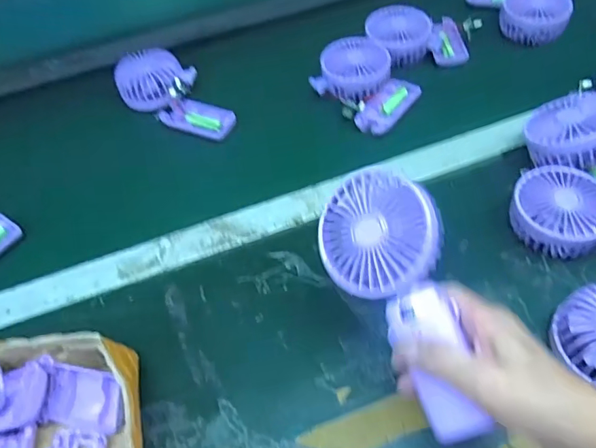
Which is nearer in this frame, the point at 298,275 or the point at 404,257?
the point at 404,257

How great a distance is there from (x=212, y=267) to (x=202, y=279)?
0.63 inches

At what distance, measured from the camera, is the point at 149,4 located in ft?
4.21

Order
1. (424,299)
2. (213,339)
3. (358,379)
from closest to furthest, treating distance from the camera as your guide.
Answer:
1. (424,299)
2. (358,379)
3. (213,339)

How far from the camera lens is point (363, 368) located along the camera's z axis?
401mm

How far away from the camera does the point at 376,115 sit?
1.906ft

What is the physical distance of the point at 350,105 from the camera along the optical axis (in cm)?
58.7

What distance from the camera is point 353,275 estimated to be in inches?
13.02

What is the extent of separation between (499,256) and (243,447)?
29.3 centimetres

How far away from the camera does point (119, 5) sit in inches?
49.05

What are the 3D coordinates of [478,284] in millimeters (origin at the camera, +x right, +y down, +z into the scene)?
(170, 57, 435)

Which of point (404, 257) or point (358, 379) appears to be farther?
point (358, 379)

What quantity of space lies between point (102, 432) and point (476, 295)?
0.34m

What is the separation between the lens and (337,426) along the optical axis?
37.4cm

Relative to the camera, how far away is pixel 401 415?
14.66 inches

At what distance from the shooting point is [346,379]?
0.40m

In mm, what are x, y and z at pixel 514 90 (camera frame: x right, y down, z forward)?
(336, -206, 715)

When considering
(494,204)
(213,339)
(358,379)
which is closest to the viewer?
(358,379)

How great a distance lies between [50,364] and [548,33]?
703mm

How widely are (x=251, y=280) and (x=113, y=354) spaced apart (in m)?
0.14

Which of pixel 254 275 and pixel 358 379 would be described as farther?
pixel 254 275

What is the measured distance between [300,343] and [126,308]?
0.582 feet

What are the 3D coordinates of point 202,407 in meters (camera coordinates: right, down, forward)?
(-0.080, 0.154, 0.398)
